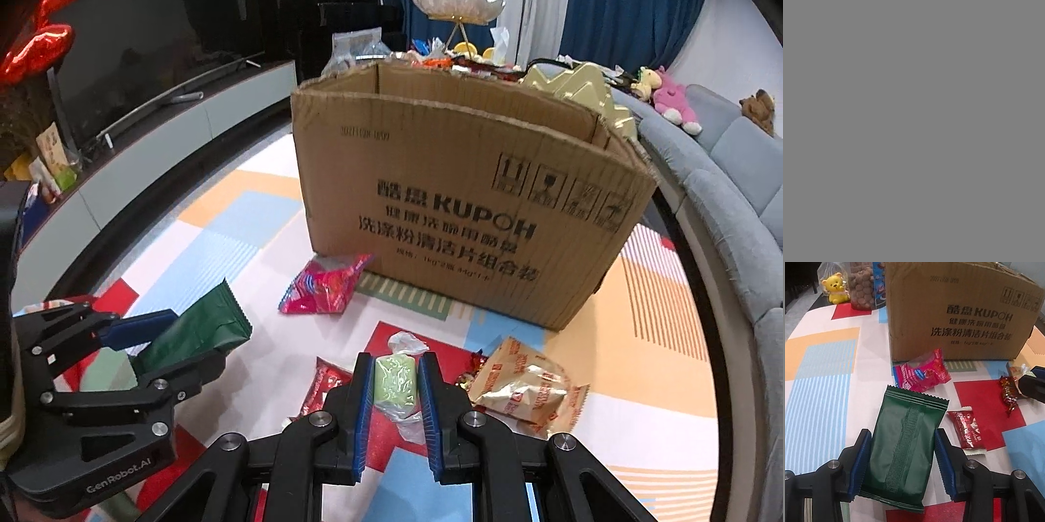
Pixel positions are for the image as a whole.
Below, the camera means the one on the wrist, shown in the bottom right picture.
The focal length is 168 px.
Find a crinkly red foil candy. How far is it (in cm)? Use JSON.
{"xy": [1008, 392], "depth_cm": 20.1}
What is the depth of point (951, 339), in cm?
21.4
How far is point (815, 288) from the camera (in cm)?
149.0
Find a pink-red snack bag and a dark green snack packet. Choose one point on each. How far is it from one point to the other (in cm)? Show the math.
Pink-red snack bag: pixel (921, 371), depth ≈ 19.6 cm
Dark green snack packet: pixel (904, 444), depth ≈ 11.1 cm
Offset across the image ≈ 6.3 cm
Depth offset = 19.6 - 11.1 = 8.5 cm
Total distance = √(offset across the image² + depth offset²) = √(6.3² + 8.5²) = 10.6 cm
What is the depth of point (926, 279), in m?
0.146
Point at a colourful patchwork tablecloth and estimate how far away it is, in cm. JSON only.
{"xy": [817, 374], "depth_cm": 23.7}
